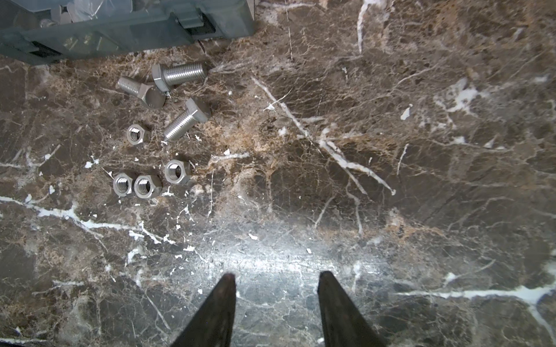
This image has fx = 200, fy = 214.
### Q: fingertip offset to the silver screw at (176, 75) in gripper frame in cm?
Approximately 10.4 centimetres to the left, 8.2 centimetres up and 15.5 centimetres forward.

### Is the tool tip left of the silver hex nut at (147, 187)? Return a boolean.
false

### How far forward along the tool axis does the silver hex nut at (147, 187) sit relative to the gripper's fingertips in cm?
Something like 12.7 centimetres.

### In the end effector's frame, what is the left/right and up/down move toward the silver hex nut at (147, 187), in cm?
The sideways and vertical offset from the gripper's axis to the silver hex nut at (147, 187) is 14.8 centimetres to the left and 2.5 centimetres down.

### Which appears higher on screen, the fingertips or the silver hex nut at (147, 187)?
In the photo, the silver hex nut at (147, 187) appears higher than the fingertips.

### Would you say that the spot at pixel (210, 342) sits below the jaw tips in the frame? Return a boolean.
True.

